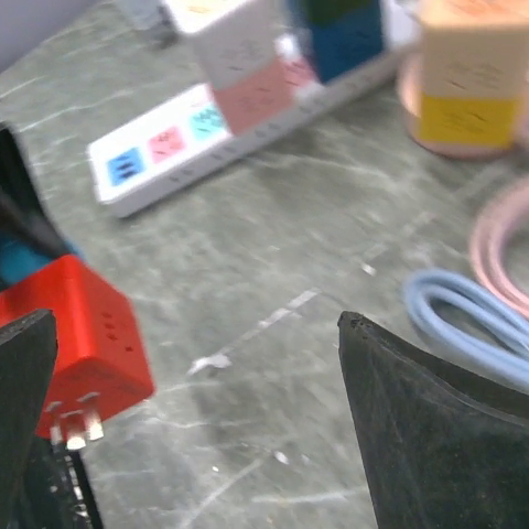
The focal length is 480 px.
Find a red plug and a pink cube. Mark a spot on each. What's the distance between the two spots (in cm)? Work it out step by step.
Red plug: at (103, 380), depth ≈ 21.3 cm
Pink cube: at (255, 99), depth ≈ 37.4 cm
Offset across the image ≈ 19.8 cm
Depth offset = 37.4 − 21.3 = 16.1 cm
Distance = √(offset across the image² + depth offset²) = √(19.8² + 16.1²) = 25.5 cm
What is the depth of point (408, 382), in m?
0.094
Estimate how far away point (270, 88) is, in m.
0.369
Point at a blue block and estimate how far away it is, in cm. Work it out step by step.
Pixel: (339, 44)
Opposite edges: (306, 58), (382, 32)
Span in pixels = √((382 − 306)² + (58 − 32)²) = 80 px
Real span ≈ 5.9 cm
Distance from the camera = focal length × real span ÷ span in pixels = 480 × 5.9 ÷ 80 = 35.4 cm
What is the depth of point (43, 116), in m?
0.559
